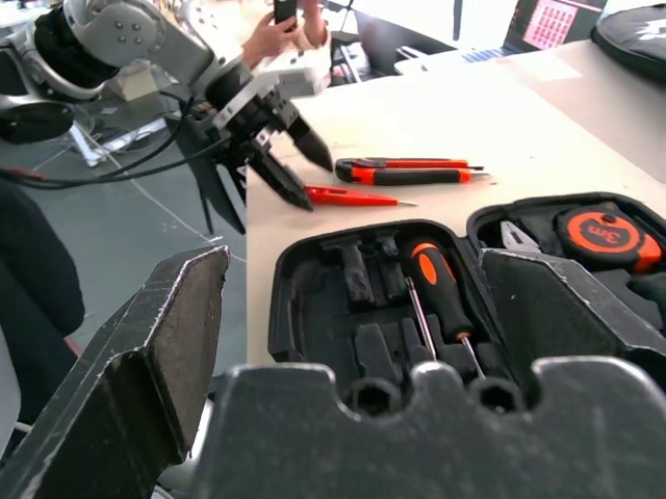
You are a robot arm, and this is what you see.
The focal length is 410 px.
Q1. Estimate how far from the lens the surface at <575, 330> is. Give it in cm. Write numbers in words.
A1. seven centimetres

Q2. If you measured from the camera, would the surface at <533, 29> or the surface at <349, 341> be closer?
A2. the surface at <349, 341>

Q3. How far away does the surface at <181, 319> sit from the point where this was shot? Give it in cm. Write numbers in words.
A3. seven centimetres

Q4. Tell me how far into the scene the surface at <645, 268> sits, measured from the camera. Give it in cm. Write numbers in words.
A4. twenty-eight centimetres

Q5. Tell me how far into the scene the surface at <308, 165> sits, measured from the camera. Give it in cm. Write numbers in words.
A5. forty-seven centimetres

